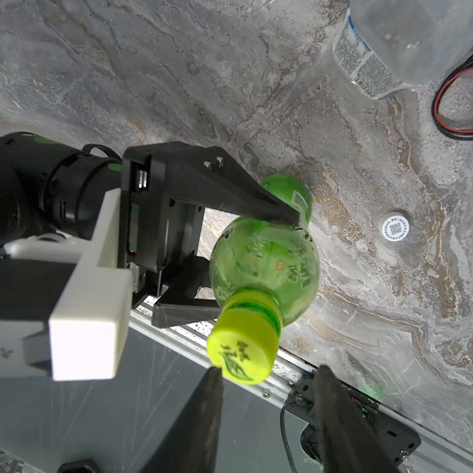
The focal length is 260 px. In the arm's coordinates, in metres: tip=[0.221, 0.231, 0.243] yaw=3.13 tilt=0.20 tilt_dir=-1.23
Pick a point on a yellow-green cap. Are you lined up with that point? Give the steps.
Yellow-green cap: pixel (241, 348)
Spot straight below the gripper: (273, 360)
Offset right in the picture ≈ -0.013 m
Offset up in the picture ≈ 0.004 m
Picture right, in the arm's axes = (cos(yaw), sin(yaw)) = (cos(3.13), sin(3.13)) = (-1.000, 0.012)
Picture up, in the arm's axes = (-sin(yaw), cos(yaw)) = (-0.012, -1.000)
Move = offset right × picture right + offset up × picture up = -0.013 × (-1.000, 0.012) + 0.004 × (-0.012, -1.000) = (0.013, -0.004) m
New position = tip + move = (0.221, 0.231) + (0.013, -0.004) = (0.234, 0.227) m
Distance to move = √(0.013² + (-0.004)²) = 0.014 m
Lined up (within 0.02 m)? 0.014 < 0.02, so yes
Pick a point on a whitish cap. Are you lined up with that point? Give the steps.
Whitish cap: pixel (394, 227)
Spot straight below the gripper: (273, 360)
Offset right in the picture ≈ 0.125 m
Offset up in the picture ≈ -0.004 m
Picture right, in the arm's axes = (cos(yaw), sin(yaw)) = (cos(3.13), sin(3.13)) = (-1.000, 0.012)
Picture up, in the arm's axes = (-sin(yaw), cos(yaw)) = (-0.012, -1.000)
Move = offset right × picture right + offset up × picture up = 0.125 × (-1.000, 0.012) + (-0.004) × (-0.012, -1.000) = (-0.125, 0.005) m
New position = tip + move = (0.221, 0.231) + (-0.125, 0.005) = (0.096, 0.236) m
Distance to move = √((-0.125)² + 0.005²) = 0.125 m
Lined up (within 0.02 m)? 0.125 ≥ 0.02, so no
